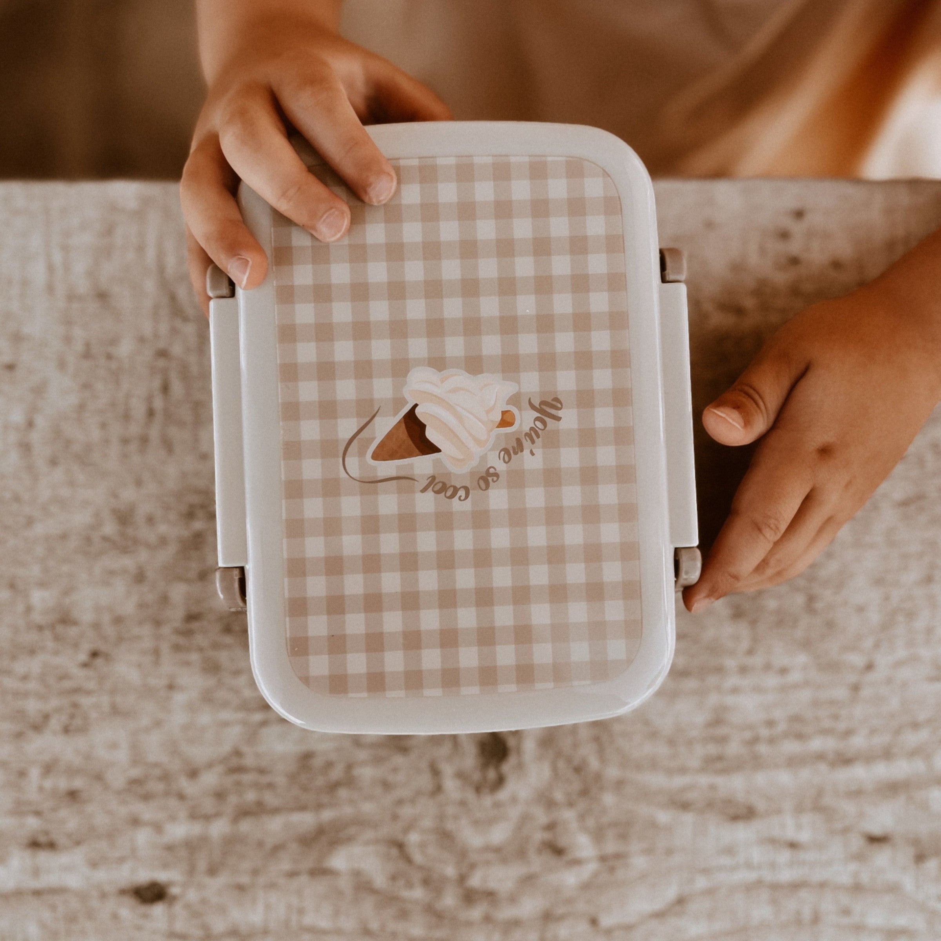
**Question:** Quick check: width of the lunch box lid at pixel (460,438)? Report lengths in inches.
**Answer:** 5.5

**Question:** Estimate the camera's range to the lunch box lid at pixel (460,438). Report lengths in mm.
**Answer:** 325

